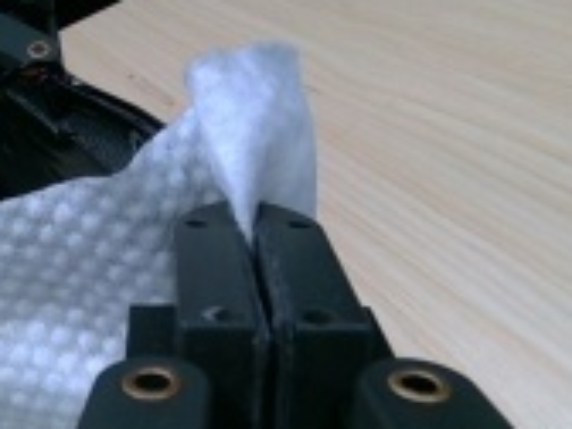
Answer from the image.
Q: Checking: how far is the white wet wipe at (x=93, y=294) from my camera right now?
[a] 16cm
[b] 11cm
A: b
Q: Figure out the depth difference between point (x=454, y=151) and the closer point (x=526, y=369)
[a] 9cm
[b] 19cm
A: a
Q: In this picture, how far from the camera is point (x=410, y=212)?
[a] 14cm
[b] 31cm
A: b
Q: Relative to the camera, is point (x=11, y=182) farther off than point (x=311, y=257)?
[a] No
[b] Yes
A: b
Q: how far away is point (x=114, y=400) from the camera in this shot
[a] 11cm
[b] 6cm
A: b
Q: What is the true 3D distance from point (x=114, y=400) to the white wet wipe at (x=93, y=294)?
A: 5cm
